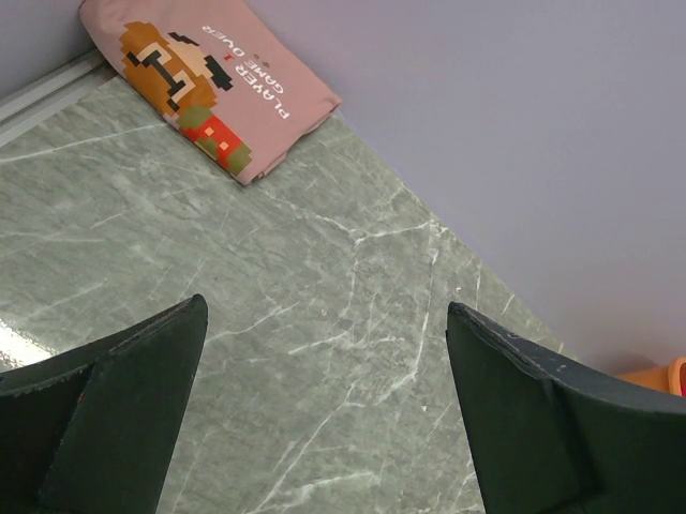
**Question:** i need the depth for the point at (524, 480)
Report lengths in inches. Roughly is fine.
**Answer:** 3 in.

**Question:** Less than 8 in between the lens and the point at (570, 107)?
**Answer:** No.

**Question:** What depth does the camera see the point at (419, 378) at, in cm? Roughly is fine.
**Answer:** 53 cm.

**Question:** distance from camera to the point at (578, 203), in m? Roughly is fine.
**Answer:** 0.57 m.

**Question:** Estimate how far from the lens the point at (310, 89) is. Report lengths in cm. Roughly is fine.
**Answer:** 54 cm.

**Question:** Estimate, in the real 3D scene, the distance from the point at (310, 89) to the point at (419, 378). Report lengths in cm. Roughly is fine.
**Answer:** 39 cm.

